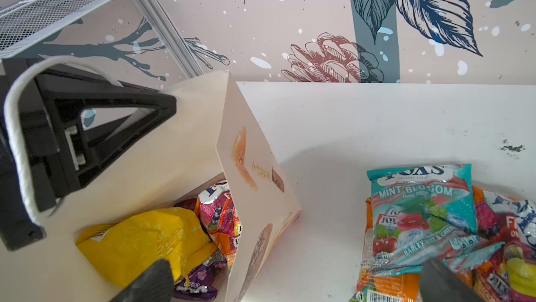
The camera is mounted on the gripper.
Operator: Which direction, right or left as seen in the image, should the yellow packet located at (120,247) be nudged to get it farther from the fruit packet located at (421,205)?
Robot: Left.
Operator: If a strip of tape covers one side edge of the picture far enough to hide the fruit packet located at (421,205) but not the yellow packet located at (120,247), which edge is it on: left or right?
Robot: Right.
